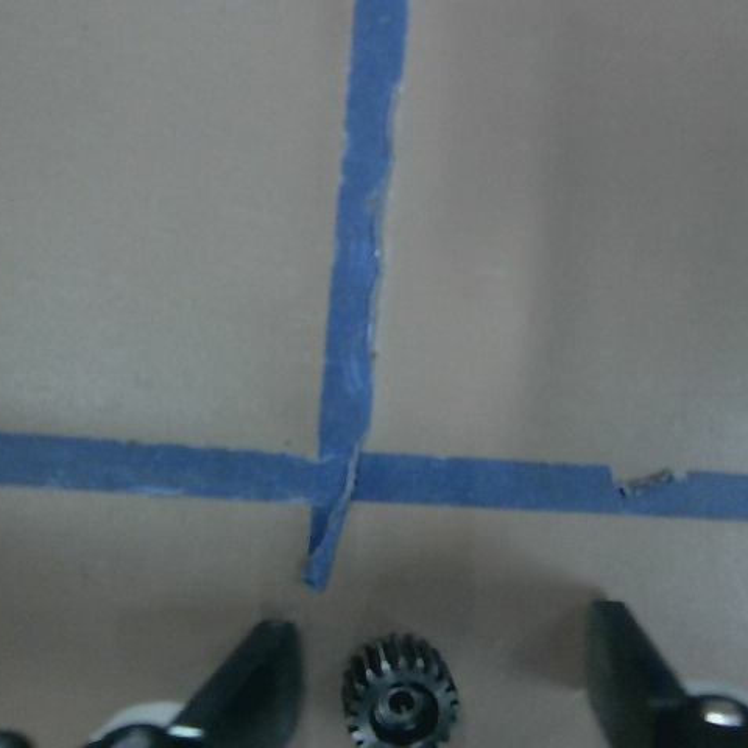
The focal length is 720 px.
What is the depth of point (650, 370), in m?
0.147
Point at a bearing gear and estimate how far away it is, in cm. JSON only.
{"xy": [401, 700], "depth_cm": 14.2}
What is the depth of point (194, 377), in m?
0.137
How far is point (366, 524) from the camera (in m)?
0.143
